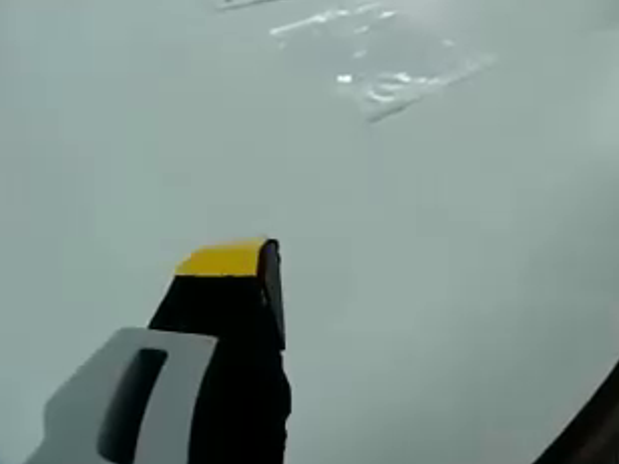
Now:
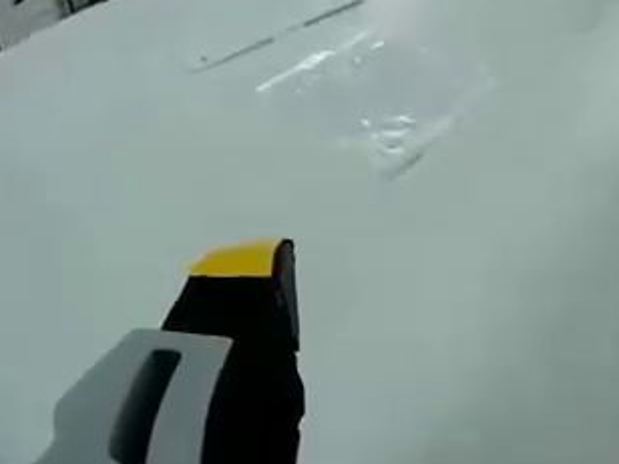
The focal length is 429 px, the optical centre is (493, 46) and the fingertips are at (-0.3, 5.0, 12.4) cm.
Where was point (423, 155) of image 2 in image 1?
[411, 105]
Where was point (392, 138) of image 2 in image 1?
[385, 90]
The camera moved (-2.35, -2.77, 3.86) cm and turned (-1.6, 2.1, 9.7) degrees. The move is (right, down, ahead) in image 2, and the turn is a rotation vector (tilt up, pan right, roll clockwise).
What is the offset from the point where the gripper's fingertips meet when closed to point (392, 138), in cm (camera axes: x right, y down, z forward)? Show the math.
In image 1: (385, 90)
Lens distortion: small
Corrected for the turn = (385, 90) rotated by (1.6, -2.1, -9.7) degrees = (377, 97)
Parallax in y = 97 - 138 = -41 px
Pixels from centre = 97 - 46 = 51 px
Depth = (focal length * move down - pixels from centre * move ahead) / parallax = (429 * (-2.77) - 51 * 3.86) / (-41) = (-1188.33 - 196.86) / (-41) = -1385.19 / (-41) = 33.8 cm
Right of the camera ~ -8.3 cm
Down from the camera ~ 7.6 cm
Offset = (right, down, depth) - fingertips = (-8.3, 7.6, 33.8) - (-0.3, 5.0, 12.4) = (-8.0, 2.6, 21.4) cm
Between the fingers? no
